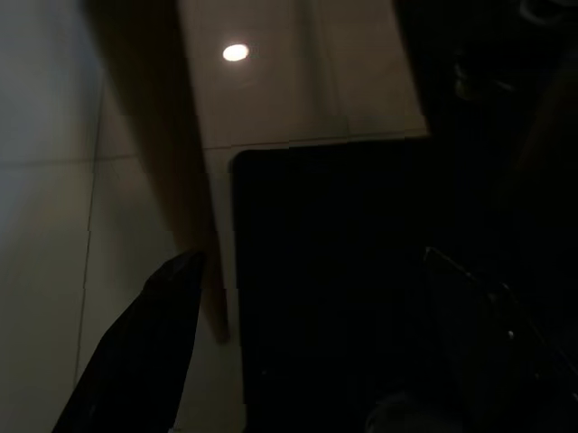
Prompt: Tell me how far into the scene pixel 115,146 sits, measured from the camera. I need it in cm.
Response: Close to 88.7cm.

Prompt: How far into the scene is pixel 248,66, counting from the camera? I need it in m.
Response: Estimated at 0.968m.

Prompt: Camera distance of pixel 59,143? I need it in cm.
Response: 89.2cm.

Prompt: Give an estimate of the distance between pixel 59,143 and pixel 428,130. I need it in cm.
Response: approx 92.7cm

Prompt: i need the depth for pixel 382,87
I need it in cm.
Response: It's roughly 93.2cm from the lens.

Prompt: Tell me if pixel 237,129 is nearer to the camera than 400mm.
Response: no

